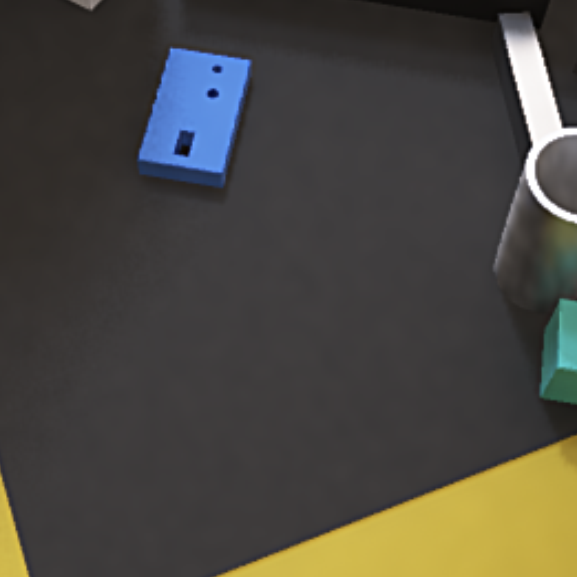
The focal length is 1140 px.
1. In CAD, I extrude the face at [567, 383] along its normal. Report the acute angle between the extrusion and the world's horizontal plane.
0 deg
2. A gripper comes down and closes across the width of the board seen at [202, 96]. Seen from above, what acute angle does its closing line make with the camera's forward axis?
80 deg
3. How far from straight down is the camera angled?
28 deg
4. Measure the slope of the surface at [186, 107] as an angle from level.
0 deg
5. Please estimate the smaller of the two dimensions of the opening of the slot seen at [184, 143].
0.3 inches
